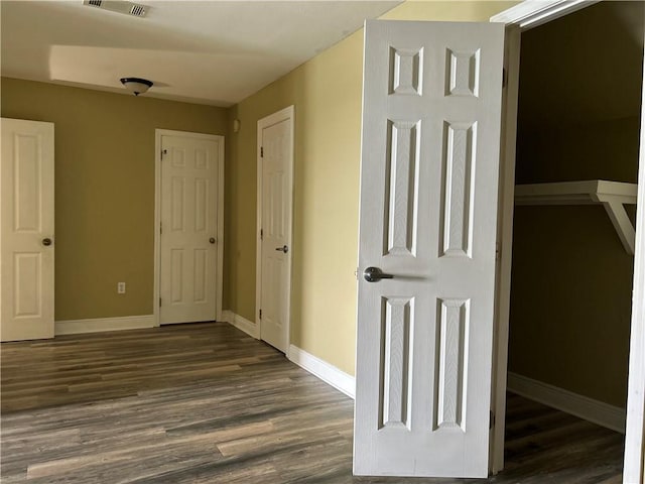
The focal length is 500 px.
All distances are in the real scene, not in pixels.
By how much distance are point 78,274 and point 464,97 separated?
428 centimetres

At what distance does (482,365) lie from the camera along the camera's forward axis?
228cm

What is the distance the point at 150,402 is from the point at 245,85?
2934mm

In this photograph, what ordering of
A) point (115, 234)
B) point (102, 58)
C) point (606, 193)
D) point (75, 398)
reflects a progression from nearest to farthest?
1. point (606, 193)
2. point (75, 398)
3. point (102, 58)
4. point (115, 234)

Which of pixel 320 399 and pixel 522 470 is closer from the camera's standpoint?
pixel 522 470

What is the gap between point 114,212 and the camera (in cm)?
518

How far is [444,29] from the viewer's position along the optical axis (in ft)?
7.22

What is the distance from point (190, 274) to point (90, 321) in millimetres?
1108

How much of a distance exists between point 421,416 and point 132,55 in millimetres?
3370

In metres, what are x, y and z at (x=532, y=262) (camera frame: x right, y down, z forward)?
(1.47, 0.14, 3.52)

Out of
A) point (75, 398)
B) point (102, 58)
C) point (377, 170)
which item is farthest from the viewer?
point (102, 58)

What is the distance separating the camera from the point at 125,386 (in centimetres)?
347

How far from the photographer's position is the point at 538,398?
11.2 ft

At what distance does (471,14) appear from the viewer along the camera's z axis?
99.7 inches

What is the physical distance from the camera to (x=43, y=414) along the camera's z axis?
2.96 m

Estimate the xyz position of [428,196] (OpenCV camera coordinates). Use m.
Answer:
(0.48, -0.21, 2.25)

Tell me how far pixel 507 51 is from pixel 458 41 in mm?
259

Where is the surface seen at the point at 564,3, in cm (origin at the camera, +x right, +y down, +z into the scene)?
(98, -96, 203)

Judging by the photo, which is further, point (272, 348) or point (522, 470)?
point (272, 348)

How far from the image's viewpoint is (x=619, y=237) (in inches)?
114

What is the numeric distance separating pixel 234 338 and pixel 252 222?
1.17 metres

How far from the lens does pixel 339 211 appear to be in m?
3.57
